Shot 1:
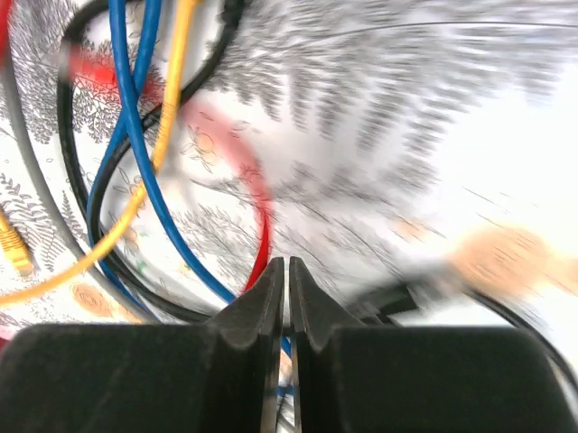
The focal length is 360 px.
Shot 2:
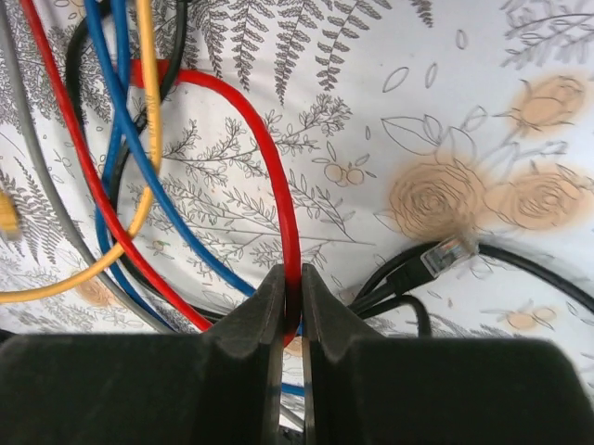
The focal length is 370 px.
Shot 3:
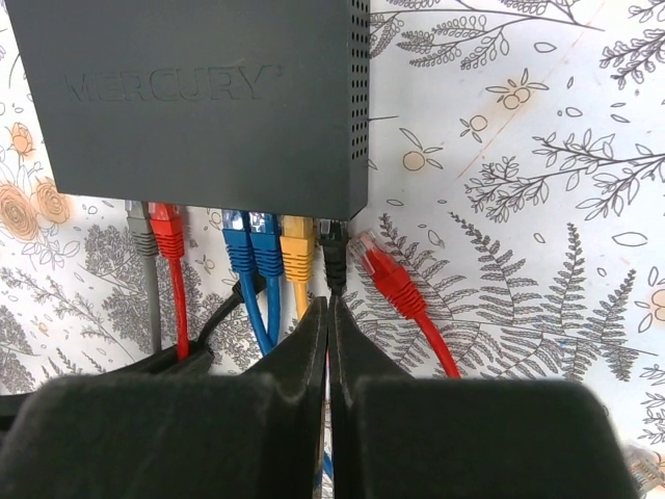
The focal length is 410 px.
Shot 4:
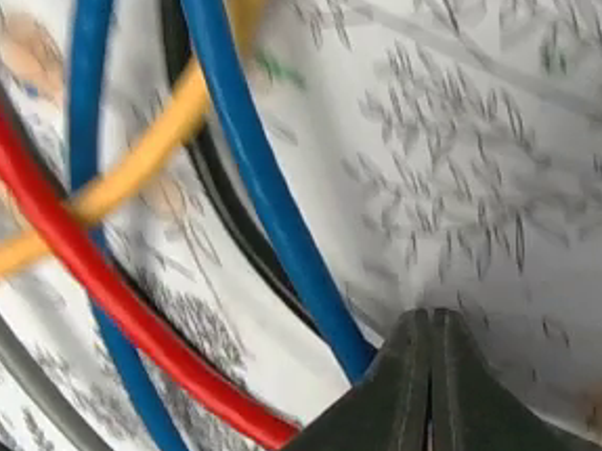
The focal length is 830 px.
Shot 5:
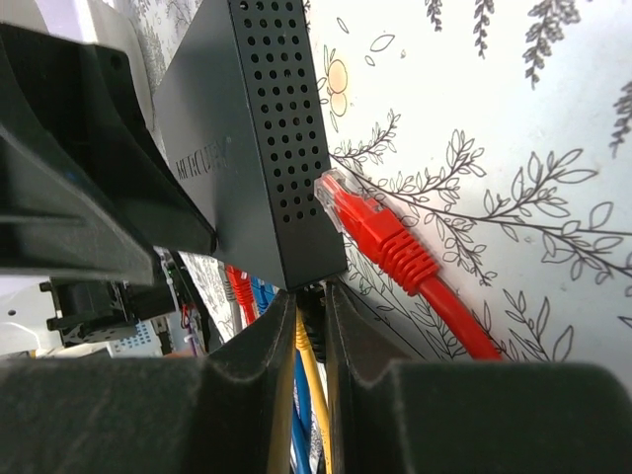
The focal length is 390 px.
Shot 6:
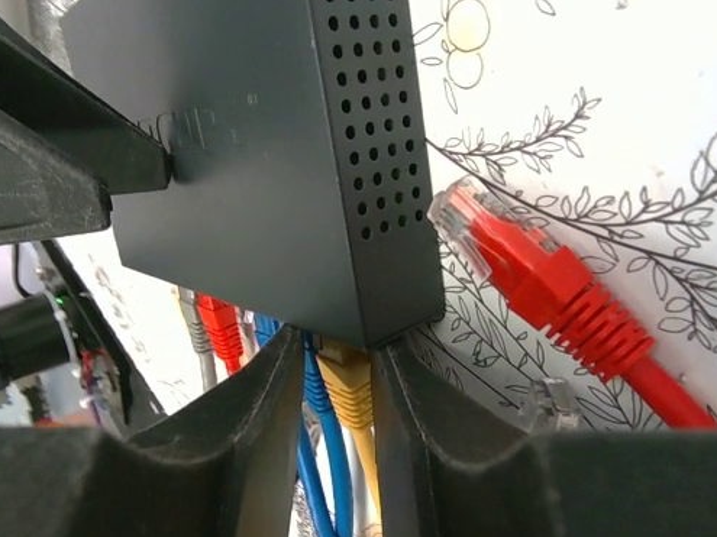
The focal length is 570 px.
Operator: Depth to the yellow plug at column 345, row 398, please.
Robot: From the lens, the yellow plug at column 345, row 398 is about 5.9 inches away.
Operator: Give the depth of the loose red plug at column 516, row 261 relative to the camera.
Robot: The camera sees the loose red plug at column 516, row 261 at a depth of 3.9 inches.
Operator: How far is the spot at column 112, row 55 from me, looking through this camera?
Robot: The z-distance from the camera to the spot at column 112, row 55 is 7.1 inches.
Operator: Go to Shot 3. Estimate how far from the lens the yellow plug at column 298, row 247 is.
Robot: The distance between the camera and the yellow plug at column 298, row 247 comes out to 7.0 inches.
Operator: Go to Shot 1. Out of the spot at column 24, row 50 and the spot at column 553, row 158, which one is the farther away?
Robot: Of the spot at column 24, row 50 and the spot at column 553, row 158, the camera is farther from the spot at column 24, row 50.
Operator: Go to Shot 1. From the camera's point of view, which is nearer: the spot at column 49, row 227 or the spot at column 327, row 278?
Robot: Weighing the spot at column 49, row 227 against the spot at column 327, row 278 for camera distance, the nearer is the spot at column 327, row 278.
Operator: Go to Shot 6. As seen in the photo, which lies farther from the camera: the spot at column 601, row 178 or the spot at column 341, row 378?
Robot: Looking at the spot at column 601, row 178 and the spot at column 341, row 378, the one further back is the spot at column 341, row 378.
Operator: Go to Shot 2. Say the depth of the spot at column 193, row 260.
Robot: Along the camera's viewing axis, the spot at column 193, row 260 is 9.6 inches out.
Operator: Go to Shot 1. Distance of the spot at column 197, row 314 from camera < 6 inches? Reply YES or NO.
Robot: NO
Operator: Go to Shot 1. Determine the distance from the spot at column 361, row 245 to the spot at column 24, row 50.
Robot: distance from the spot at column 361, row 245 to the spot at column 24, row 50 is roughly 7.8 inches
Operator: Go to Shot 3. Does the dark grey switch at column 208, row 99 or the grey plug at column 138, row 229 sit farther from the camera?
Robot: Measured from the camera, the farther of the dark grey switch at column 208, row 99 and the grey plug at column 138, row 229 is the grey plug.
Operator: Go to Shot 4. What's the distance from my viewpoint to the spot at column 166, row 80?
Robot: The spot at column 166, row 80 has a depth from the camera of 6.3 inches.
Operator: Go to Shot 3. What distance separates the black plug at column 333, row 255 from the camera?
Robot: Measured from the camera, the black plug at column 333, row 255 is 7.0 inches away.
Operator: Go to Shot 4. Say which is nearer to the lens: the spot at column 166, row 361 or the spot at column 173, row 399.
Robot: Of the spot at column 166, row 361 and the spot at column 173, row 399, the shallower in depth is the spot at column 166, row 361.
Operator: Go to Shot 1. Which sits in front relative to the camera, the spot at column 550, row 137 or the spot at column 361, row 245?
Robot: Between the spot at column 550, row 137 and the spot at column 361, row 245, the lens is nearest to the spot at column 550, row 137.
